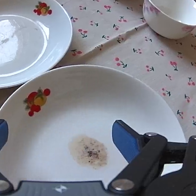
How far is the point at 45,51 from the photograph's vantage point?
0.852ft

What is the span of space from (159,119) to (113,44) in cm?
13.5

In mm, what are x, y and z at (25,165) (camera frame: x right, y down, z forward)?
(-63, 62, 177)

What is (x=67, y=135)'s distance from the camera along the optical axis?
0.670 feet

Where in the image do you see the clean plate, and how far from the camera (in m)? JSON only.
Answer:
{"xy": [2, 37], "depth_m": 0.259}

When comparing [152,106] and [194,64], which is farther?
[194,64]

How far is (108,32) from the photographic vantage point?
12.20 inches

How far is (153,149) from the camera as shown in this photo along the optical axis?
94 millimetres

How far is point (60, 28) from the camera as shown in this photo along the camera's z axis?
0.26 metres

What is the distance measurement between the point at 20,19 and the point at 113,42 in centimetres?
14.2

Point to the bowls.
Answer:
(172, 13)

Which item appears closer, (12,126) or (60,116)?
(12,126)

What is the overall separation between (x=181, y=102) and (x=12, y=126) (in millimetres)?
211

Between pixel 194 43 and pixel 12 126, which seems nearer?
pixel 12 126

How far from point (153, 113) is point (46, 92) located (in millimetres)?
109

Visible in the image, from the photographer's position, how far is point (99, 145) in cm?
20.7

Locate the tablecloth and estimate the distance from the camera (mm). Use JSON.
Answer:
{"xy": [120, 41], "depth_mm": 298}

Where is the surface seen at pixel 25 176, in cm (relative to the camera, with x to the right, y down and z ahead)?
(-6.0, 7.0, 16.9)

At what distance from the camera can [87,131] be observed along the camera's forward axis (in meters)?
0.21

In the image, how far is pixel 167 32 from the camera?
0.31 m
